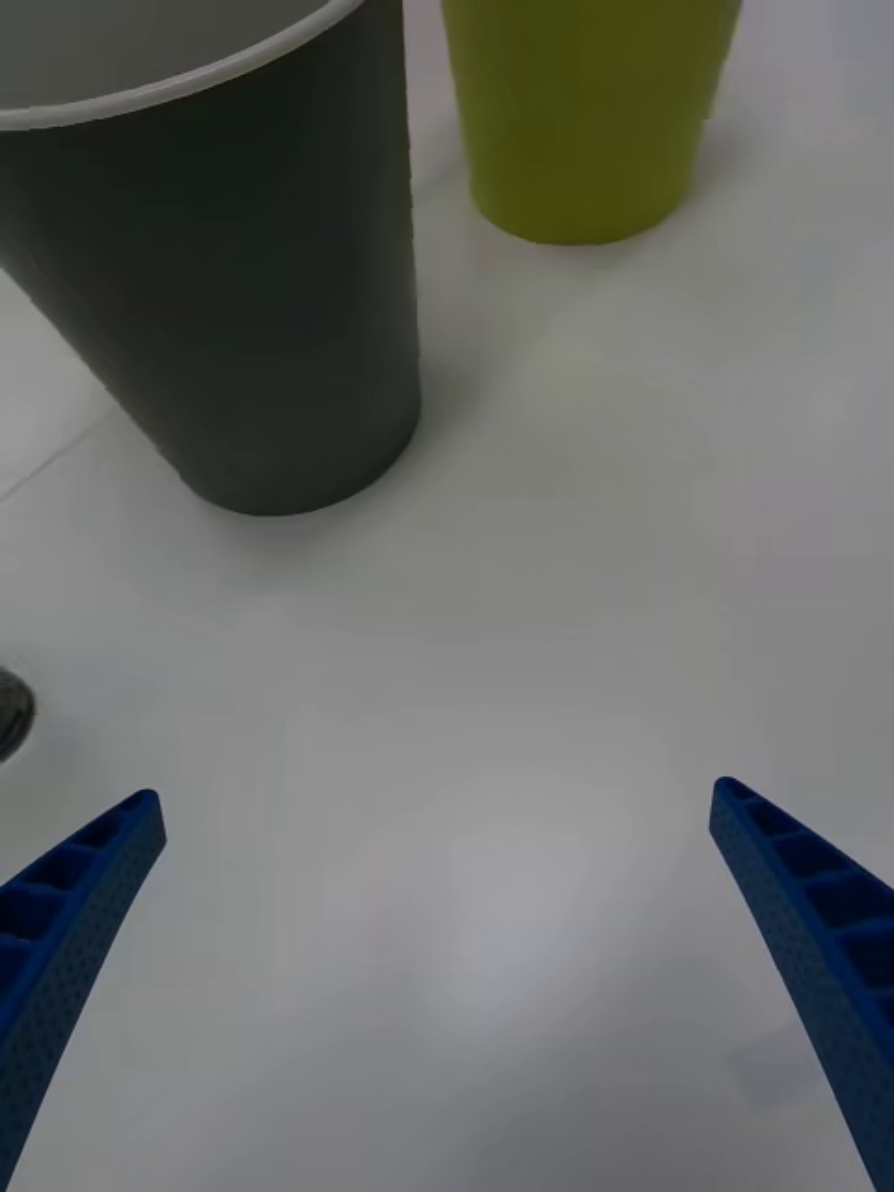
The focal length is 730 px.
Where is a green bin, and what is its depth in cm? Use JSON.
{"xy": [587, 112], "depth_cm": 40.9}
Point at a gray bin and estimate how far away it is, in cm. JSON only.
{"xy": [224, 263], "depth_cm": 25.5}
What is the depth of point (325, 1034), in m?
0.284
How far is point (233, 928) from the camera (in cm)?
30.6
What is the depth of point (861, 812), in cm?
30.5
